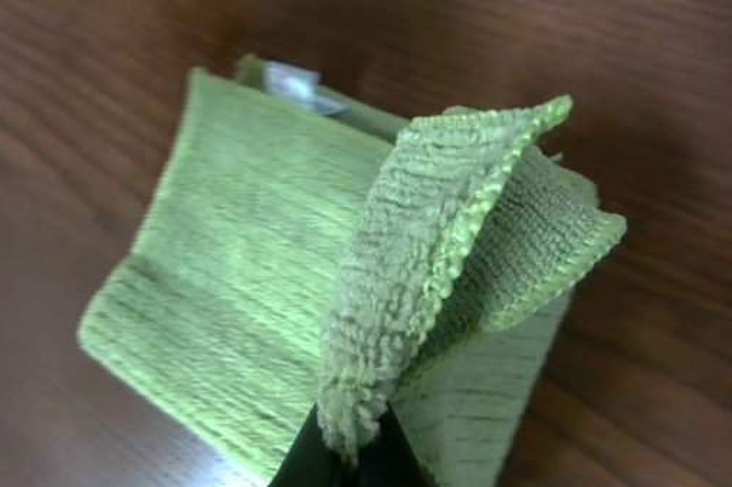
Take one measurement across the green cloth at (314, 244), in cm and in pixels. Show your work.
True size ≈ 17.2 cm
Opposite edges: (161, 177), (547, 347)
Size in pixels = √((547 - 161)² + (347 - 177)²) = 422 px
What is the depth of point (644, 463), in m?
0.160
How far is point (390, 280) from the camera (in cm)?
8.7
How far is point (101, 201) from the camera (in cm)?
23.1
